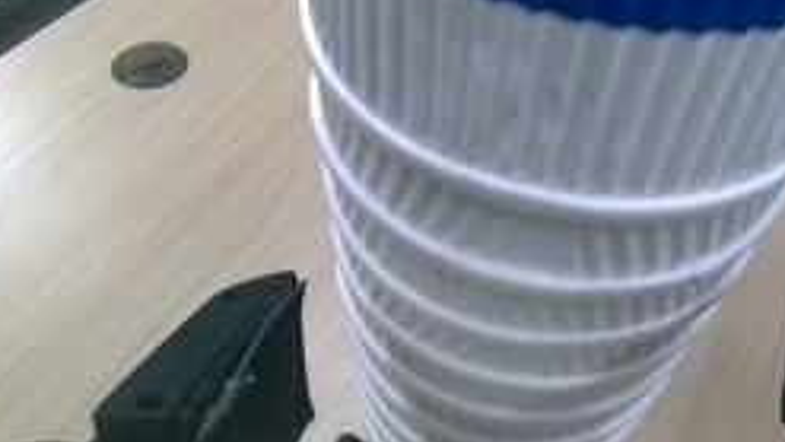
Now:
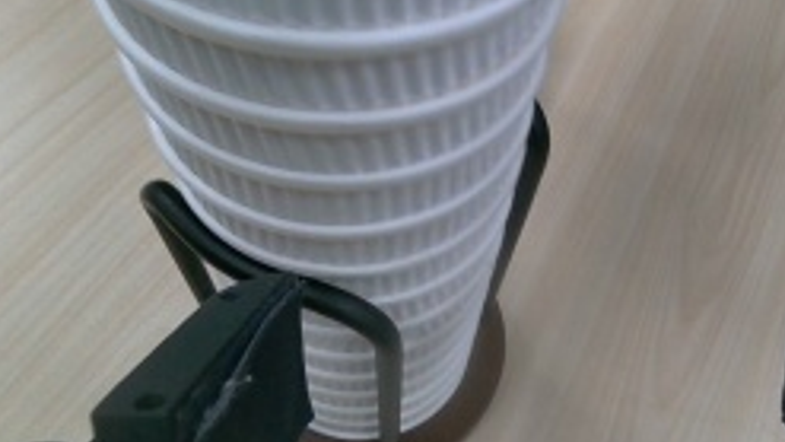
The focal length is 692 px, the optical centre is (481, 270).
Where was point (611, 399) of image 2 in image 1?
out of view
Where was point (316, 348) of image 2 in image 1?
out of view
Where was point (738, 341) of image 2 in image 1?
out of view
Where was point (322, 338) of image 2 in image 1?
out of view
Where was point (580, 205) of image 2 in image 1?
hidden
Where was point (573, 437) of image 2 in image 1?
out of view
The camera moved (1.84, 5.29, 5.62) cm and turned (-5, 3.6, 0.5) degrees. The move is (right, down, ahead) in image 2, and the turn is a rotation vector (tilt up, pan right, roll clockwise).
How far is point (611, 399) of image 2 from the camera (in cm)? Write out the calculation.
Same point in image 1: out of view, so can't triangulate
Estimated depth ≈ 27.7 cm
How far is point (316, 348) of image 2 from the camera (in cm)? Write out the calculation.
Same point in image 1: out of view, so can't triangulate
Estimated depth ≈ 17.2 cm
